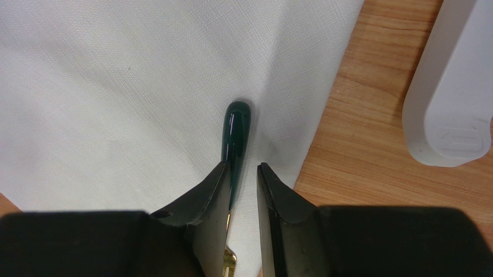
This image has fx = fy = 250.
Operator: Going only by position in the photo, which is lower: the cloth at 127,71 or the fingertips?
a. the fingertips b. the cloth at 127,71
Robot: a.
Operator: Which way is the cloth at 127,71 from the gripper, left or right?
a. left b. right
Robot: a.
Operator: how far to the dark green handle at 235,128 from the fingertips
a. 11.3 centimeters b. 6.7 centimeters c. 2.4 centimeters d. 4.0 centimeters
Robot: c.
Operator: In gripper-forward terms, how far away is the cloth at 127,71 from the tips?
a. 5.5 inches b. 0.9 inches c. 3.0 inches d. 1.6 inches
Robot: d.
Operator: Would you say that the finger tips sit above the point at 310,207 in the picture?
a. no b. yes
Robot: b.
